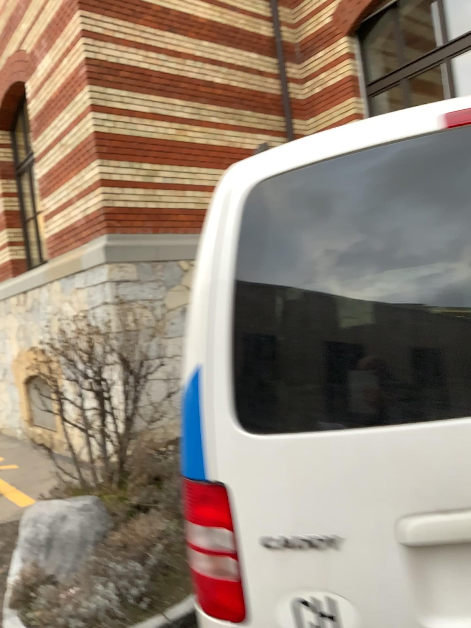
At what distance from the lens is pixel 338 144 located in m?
1.17

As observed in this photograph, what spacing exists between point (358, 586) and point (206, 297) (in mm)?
669

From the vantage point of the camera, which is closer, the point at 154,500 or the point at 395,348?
the point at 395,348

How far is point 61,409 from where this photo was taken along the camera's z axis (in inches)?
148

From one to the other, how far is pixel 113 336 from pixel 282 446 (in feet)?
9.21

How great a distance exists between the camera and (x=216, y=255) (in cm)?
122

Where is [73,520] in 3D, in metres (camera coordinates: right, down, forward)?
(-0.95, 1.26, 3.12)

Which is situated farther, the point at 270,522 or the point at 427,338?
the point at 270,522

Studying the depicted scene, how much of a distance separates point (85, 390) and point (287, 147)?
9.40 ft

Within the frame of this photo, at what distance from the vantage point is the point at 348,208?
1.12 meters

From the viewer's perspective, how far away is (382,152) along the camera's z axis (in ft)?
3.74

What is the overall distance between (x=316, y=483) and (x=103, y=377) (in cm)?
285

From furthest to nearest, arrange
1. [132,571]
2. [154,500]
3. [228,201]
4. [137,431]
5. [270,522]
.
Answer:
[137,431] > [154,500] > [132,571] > [228,201] > [270,522]

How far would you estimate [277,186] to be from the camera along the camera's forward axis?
3.92 feet

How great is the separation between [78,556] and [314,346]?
2.47 meters

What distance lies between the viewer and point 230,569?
1.13 m

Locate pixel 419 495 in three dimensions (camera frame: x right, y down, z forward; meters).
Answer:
(0.35, 0.35, 0.99)

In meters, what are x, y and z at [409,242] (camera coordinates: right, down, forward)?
(0.36, -0.13, 1.07)

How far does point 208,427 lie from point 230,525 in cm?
21

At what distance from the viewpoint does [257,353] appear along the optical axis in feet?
3.70

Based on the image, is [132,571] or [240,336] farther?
[132,571]

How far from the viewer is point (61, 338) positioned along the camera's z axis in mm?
3629

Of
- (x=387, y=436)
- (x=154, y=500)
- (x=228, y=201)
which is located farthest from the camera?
(x=154, y=500)
